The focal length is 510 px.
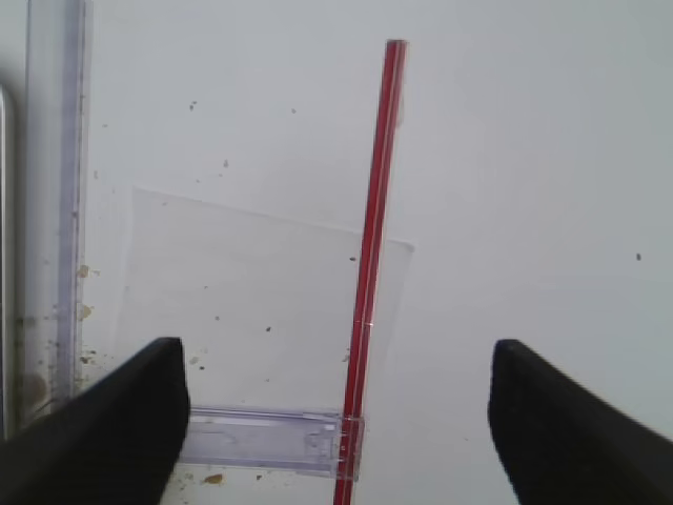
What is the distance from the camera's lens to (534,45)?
0.276m

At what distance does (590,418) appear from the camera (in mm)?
84

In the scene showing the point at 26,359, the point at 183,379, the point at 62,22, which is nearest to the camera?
the point at 183,379

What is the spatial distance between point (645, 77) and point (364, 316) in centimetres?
20.2

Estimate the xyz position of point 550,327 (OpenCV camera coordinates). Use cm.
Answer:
(12.4, 5.3, 30.3)

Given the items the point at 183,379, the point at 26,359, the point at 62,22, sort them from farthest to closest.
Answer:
the point at 26,359 → the point at 62,22 → the point at 183,379

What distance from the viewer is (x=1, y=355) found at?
0.906 ft

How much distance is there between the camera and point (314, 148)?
279 mm

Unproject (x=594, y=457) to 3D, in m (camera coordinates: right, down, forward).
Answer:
(0.037, 0.032, 0.075)

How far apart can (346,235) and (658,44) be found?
0.197 metres

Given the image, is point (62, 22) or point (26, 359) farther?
point (26, 359)

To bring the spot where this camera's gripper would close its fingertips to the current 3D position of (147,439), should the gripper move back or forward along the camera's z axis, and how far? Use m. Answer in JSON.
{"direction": "back", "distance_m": 0.021}

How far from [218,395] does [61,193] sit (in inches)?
5.56

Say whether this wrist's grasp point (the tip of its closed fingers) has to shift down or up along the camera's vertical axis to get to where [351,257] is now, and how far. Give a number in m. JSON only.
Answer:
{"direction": "up", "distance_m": 0.021}

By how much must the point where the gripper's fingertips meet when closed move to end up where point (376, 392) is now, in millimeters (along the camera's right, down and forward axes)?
(22, 60, 186)

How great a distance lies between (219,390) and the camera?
0.300 m

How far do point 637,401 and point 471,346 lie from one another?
109 mm

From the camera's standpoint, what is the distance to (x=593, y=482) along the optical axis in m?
0.075

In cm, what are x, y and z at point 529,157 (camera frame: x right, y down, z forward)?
(10.5, -4.4, 28.6)

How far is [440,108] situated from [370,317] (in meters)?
0.123

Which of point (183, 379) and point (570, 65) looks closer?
point (183, 379)

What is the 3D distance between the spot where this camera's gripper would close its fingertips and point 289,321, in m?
0.179

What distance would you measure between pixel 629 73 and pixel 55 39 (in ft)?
0.991

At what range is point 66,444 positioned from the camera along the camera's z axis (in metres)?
0.075

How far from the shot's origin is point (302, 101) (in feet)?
0.901

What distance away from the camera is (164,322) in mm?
292

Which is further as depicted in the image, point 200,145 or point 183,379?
point 200,145
